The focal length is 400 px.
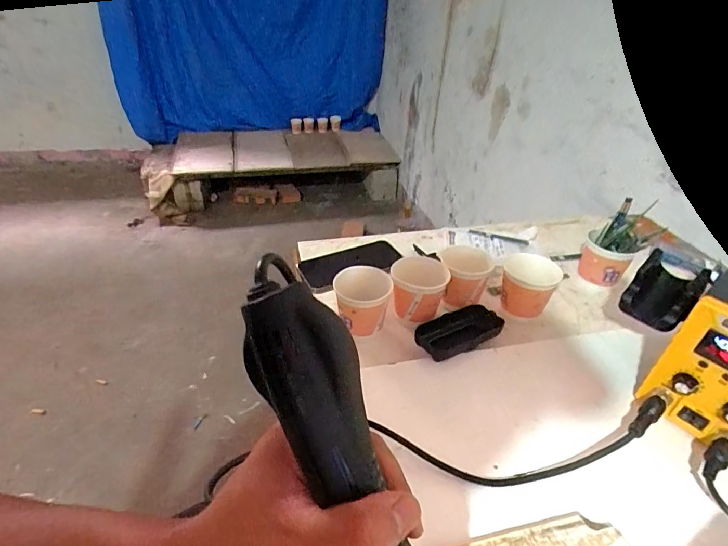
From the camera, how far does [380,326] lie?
0.49 metres

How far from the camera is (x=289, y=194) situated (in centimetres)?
226.3

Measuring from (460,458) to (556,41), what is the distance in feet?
3.51

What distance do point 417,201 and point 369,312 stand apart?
1651 millimetres

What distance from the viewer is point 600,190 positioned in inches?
37.51

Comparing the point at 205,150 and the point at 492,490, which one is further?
the point at 205,150

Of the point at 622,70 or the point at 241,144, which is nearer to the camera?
the point at 622,70

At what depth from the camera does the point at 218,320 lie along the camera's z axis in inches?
56.65

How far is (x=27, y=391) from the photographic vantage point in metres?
1.17

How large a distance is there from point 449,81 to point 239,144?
1.12 m

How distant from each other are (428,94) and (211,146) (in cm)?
114.1

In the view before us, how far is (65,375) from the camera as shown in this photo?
124.0cm

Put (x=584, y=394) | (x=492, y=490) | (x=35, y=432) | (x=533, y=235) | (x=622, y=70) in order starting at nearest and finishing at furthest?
(x=492, y=490) → (x=584, y=394) → (x=533, y=235) → (x=622, y=70) → (x=35, y=432)

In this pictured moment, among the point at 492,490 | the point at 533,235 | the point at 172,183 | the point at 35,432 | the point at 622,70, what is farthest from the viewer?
the point at 172,183

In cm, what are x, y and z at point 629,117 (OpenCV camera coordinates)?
(55.6, -32.5, 84.3)

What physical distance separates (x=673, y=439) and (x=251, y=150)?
207.0cm

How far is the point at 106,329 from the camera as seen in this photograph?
4.655ft

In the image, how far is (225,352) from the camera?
1341 millimetres

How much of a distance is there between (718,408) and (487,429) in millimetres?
201

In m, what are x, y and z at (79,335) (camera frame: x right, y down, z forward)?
(-0.973, 0.213, 1.380)

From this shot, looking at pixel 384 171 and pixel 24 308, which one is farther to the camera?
pixel 384 171

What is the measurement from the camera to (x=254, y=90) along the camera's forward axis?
2.18 meters

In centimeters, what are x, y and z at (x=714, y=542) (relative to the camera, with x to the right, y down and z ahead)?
(27.5, 21.1, 31.6)
